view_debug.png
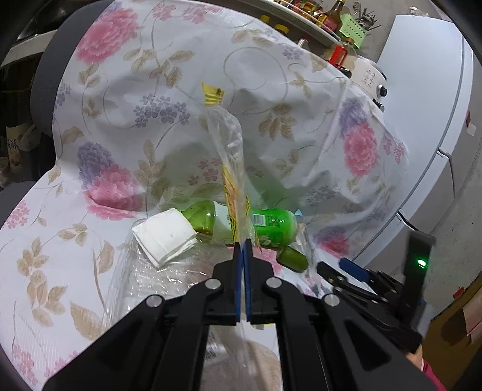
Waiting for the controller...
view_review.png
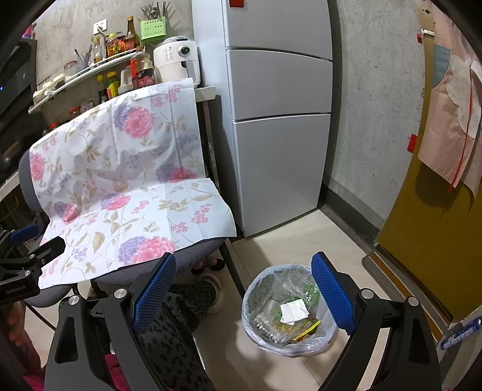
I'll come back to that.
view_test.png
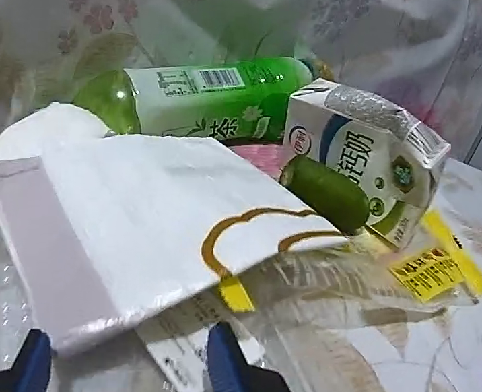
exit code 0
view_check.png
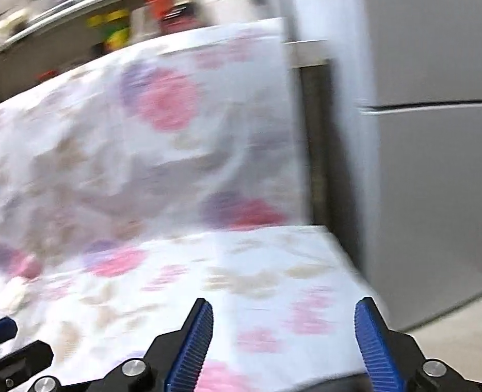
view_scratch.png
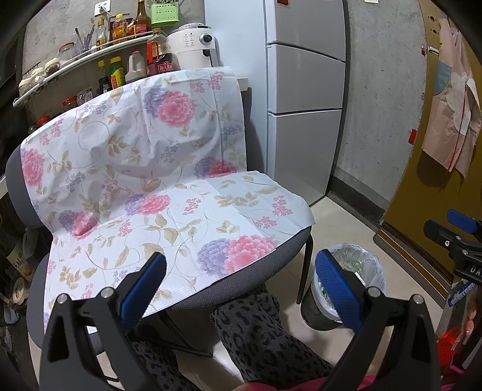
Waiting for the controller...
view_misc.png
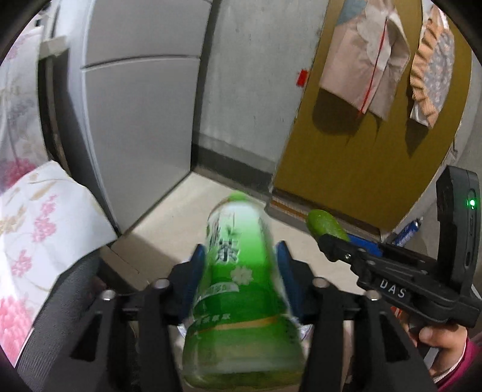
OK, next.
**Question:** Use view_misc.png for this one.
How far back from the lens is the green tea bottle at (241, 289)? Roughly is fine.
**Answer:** 3 in.

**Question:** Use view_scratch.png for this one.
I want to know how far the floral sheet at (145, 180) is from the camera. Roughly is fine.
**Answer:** 20 in.

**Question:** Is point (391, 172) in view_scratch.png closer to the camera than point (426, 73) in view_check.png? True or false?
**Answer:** False.

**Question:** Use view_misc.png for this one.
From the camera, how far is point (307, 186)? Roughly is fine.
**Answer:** 32 in.

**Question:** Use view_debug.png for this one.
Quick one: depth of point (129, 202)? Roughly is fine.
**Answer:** 10 in.

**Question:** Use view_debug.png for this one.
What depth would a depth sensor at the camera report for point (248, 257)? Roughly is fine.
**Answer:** 4 in.

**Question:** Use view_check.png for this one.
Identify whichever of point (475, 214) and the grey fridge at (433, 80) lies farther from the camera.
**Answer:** Point (475, 214).

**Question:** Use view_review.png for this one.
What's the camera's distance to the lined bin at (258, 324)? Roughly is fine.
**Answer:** 16 in.

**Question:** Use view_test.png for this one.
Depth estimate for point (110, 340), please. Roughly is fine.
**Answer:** 6 in.

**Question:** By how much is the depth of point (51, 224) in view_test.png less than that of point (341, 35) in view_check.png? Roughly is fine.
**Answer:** 14 in.

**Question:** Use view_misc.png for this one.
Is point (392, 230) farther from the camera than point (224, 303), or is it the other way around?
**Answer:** Point (392, 230).

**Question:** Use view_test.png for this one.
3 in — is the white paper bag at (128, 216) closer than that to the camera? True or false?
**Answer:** False.

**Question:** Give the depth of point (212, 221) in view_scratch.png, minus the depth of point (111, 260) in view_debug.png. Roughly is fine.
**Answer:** 10 in.

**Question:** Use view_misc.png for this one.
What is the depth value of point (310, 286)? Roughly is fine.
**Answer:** 3 in.

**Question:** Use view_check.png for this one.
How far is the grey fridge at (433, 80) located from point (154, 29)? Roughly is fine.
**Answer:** 29 in.

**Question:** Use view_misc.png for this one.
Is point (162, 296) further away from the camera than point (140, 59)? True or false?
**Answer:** False.

